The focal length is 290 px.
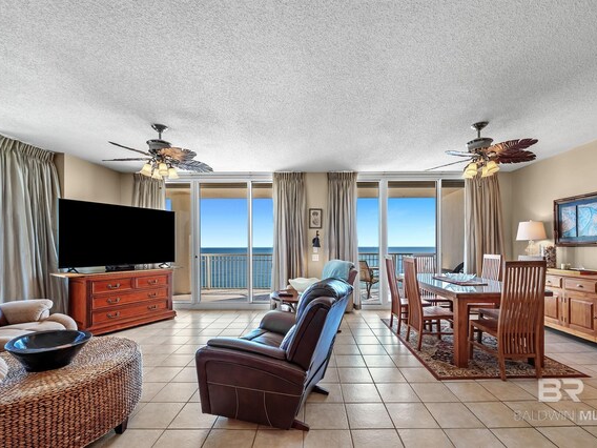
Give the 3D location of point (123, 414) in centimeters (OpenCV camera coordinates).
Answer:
(-119, 130, 202)

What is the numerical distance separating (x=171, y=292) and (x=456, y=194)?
585 cm

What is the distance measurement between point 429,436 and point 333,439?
0.64m

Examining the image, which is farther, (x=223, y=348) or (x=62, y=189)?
(x=62, y=189)

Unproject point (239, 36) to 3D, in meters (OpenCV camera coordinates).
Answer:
(-0.37, -1.20, 1.87)

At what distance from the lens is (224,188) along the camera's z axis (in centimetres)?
645

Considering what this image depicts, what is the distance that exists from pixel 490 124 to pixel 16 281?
236 inches

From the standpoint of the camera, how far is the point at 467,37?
1.83 meters

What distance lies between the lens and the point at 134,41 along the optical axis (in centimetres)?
191

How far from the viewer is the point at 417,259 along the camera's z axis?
488 cm

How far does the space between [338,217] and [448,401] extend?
357 cm

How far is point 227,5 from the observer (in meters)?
1.63

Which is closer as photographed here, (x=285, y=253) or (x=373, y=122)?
(x=373, y=122)

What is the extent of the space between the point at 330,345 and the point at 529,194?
480 centimetres

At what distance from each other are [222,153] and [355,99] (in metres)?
2.38

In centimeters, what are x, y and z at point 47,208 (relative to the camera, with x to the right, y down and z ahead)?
(-349, -21, 417)

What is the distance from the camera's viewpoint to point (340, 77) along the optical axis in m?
2.30

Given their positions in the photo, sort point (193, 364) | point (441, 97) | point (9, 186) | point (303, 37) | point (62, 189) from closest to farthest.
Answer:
1. point (303, 37)
2. point (441, 97)
3. point (193, 364)
4. point (9, 186)
5. point (62, 189)

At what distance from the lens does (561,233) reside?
14.1ft

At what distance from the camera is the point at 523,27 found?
174cm

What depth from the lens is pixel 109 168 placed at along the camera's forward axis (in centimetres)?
536

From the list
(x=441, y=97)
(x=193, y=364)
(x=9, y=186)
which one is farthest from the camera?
(x=9, y=186)

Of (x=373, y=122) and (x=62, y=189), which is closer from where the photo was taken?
(x=373, y=122)
